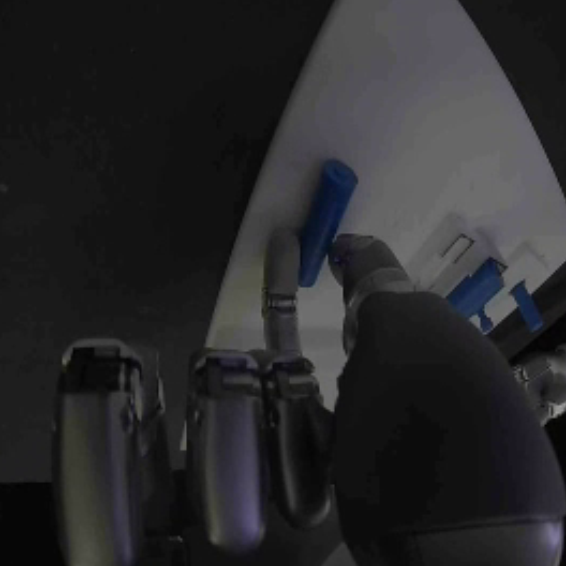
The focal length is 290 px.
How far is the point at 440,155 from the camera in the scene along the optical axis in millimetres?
120

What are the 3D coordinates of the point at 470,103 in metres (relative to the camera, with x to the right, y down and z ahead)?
(0.080, -0.067, 0.103)

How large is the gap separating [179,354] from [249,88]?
140mm

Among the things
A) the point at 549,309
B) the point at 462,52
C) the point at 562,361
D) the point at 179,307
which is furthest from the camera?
the point at 549,309

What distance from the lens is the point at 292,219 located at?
129 mm

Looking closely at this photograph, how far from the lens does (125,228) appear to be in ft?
0.379

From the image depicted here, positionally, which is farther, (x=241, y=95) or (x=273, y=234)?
(x=273, y=234)

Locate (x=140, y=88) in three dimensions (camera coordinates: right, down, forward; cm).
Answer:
(-4.8, -5.1, 8.3)

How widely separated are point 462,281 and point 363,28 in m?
0.152

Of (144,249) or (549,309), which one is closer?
(144,249)

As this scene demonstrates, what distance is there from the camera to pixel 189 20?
0.240ft

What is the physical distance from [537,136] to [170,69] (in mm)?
185

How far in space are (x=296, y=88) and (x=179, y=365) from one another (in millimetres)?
159

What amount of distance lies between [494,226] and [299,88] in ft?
0.522

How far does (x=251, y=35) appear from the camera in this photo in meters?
0.080

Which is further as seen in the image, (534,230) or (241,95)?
(534,230)

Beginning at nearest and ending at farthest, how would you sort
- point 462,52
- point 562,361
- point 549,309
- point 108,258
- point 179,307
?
point 462,52 < point 108,258 < point 179,307 < point 562,361 < point 549,309

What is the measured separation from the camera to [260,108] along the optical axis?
97 mm

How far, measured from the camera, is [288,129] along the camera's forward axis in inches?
4.00

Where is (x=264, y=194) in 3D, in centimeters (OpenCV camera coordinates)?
(-0.8, -2.9, 11.8)

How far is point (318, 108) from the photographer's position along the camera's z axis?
9.8 centimetres

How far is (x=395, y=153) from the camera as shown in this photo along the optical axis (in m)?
0.116

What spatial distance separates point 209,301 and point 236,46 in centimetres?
10.5
